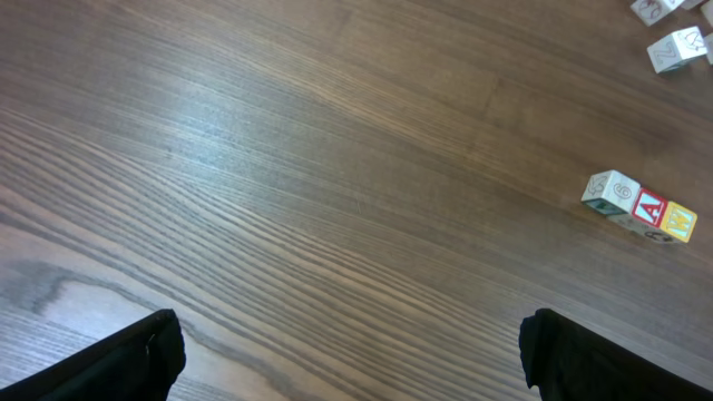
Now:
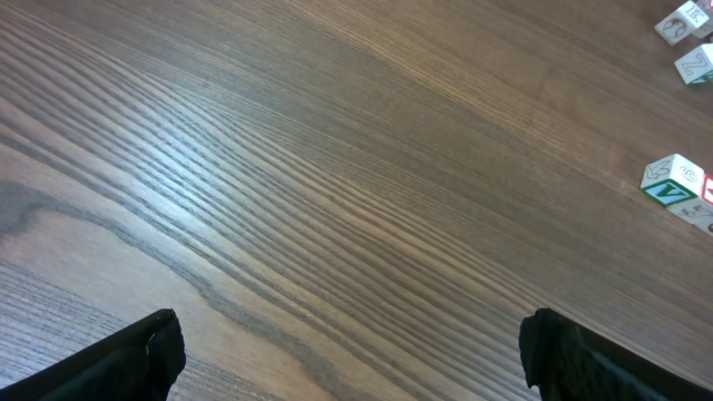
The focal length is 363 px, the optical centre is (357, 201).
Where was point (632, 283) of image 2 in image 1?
[557, 293]
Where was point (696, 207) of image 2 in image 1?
[629, 220]
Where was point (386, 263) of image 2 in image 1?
[330, 297]
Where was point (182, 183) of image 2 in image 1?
[162, 247]
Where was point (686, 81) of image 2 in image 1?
[657, 70]
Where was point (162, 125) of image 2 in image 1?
[139, 199]
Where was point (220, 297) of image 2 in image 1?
[202, 335]
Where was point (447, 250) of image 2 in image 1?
[383, 280]
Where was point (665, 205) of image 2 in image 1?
[605, 215]
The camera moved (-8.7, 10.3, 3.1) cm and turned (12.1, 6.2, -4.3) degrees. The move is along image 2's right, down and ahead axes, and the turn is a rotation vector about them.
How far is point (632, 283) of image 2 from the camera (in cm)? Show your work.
Match in image 1: (557, 293)
Lens distortion: small
Without the rotation = (557, 293) rotated by (-12.1, -6.2, 4.3) degrees = (512, 387)
Disparity in x = 512 - 632 = -120 px
Pixels from centre = 512 - 357 = 155 px
Depth = (focal length × move right - pixels from centre × move ahead) / disparity = (363 × (-8.7) - 155 × 3.1) / (-120) = (-3158.1 - 480.5) / (-120) = -3638.6 / (-120) = 30.3 cm
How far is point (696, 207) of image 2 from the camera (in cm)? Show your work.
Match in image 1: (629, 220)
Lens distortion: small
Without the rotation = (629, 220) rotated by (-12.1, -6.2, 4.3) degrees = (576, 313)
Disparity in x = 576 - 696 = -120 px
Pixels from centre = 576 - 357 = 219 px
Depth = (focal length × move right - pixels from centre × move ahead) / disparity = (363 × (-8.7) - 219 × 3.1) / (-120) = (-3158.1 - 678.9) / (-120) = -3837 / (-120) = 32.0 cm
